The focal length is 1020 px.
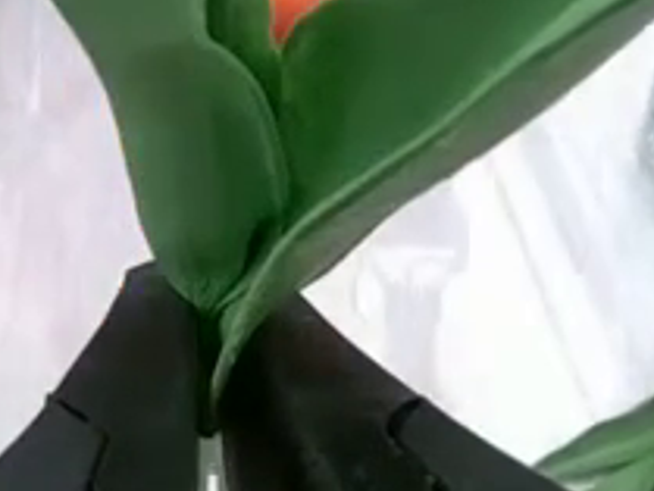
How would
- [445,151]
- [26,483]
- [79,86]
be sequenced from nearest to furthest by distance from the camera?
[26,483]
[445,151]
[79,86]

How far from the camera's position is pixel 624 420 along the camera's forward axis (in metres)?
0.423

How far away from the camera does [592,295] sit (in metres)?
0.476

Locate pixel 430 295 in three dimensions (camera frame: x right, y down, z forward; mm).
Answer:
(43, 21, 476)

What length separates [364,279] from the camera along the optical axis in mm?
481

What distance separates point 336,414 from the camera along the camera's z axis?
75 millimetres

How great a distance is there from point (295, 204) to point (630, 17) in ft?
0.113

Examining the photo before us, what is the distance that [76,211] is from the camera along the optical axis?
20.28 inches

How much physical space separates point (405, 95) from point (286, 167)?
14mm

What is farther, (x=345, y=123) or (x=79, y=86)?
(x=79, y=86)

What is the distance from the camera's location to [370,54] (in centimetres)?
10.0

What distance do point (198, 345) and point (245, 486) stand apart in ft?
0.041

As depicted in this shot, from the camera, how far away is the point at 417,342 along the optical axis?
0.461 meters

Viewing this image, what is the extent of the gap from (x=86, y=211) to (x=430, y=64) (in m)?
0.438

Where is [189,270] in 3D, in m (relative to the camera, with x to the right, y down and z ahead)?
(-0.014, 0.002, 0.101)

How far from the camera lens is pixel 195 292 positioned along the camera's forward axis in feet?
0.319

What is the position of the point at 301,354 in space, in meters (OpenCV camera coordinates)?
(-0.002, 0.009, 0.085)

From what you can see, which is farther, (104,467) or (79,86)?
(79,86)

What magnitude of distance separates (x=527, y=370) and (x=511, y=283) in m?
0.045

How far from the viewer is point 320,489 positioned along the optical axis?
69 millimetres

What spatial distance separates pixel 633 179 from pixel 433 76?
44.0 cm

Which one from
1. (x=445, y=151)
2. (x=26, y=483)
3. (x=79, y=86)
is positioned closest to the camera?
(x=26, y=483)

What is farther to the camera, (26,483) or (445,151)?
(445,151)
